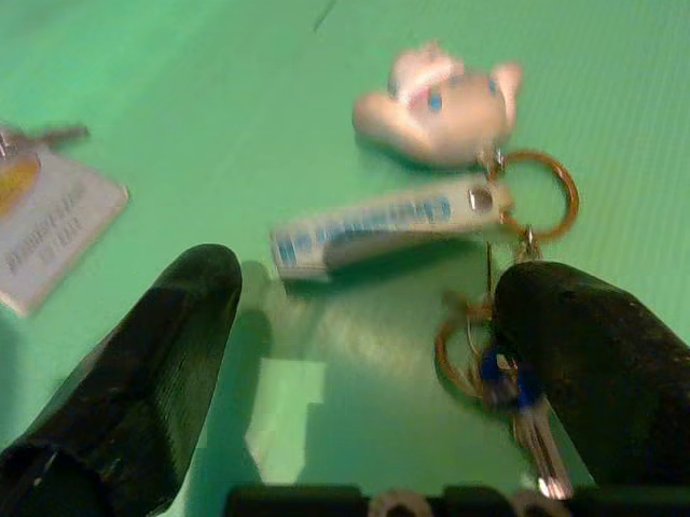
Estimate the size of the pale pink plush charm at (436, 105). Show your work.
Real span: about 3.2 cm
Opposite edges: (388, 92), (512, 125)
Span in pixels = sqrt((512 - 388)^2 + (125 - 92)^2) = 128 px
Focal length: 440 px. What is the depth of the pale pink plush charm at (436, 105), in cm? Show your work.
Distance = focal length * real span / span in pixels = 440 * 3.2 / 128 = 11.0 cm
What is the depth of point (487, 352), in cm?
10.1
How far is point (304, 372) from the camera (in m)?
0.107
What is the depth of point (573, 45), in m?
0.139
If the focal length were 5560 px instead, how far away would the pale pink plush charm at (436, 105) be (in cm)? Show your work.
Distance = focal length * real span / span in pixels = 5560 * 3.2 / 128 = 139.0 cm
